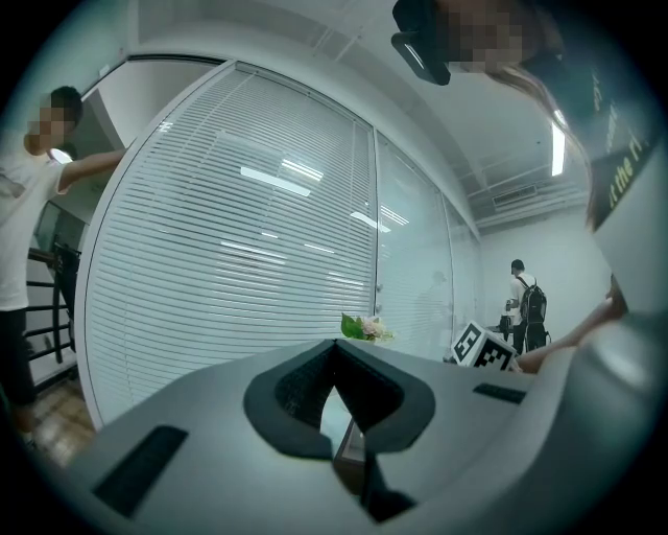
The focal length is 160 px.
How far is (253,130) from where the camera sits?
509mm

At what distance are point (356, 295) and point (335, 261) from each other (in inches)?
6.81

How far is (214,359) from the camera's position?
360 millimetres

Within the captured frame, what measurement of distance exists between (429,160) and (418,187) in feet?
2.77

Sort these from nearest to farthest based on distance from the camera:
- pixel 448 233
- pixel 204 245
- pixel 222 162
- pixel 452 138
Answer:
1. pixel 204 245
2. pixel 222 162
3. pixel 448 233
4. pixel 452 138

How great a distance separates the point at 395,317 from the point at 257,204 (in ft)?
2.65

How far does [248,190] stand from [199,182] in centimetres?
17.6

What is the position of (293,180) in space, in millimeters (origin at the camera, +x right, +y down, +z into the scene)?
(-167, -353, 592)

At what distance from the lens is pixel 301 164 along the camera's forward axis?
0.62 meters

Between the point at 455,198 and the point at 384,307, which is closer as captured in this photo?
the point at 384,307

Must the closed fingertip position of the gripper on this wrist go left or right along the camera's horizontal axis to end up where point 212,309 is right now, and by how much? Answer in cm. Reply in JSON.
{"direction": "left", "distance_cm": 36.8}

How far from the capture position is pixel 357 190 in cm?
77.5

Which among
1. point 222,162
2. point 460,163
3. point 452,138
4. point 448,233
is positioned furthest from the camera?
point 460,163

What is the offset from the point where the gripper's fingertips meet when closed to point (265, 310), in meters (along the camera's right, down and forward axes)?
(-0.230, 0.092, 0.364)

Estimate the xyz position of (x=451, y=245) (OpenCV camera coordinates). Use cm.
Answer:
(122.6, -21.8, 142.2)

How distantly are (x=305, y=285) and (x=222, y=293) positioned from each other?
0.27m

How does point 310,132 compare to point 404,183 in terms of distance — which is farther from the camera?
point 404,183

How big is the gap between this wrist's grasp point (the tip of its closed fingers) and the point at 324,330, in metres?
0.50

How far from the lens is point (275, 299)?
0.50 metres

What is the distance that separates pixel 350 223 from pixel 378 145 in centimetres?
78.3

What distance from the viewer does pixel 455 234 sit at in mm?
1591

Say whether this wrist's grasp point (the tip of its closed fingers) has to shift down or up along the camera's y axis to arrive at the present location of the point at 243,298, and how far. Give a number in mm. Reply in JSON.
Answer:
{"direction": "down", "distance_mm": 48}

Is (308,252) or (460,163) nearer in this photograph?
(308,252)

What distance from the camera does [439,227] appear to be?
1.32 m

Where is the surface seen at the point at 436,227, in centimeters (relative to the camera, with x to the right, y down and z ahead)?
(94.0, -35.4, 127.6)

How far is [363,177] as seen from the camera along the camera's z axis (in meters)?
0.82

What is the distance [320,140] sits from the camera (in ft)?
2.30
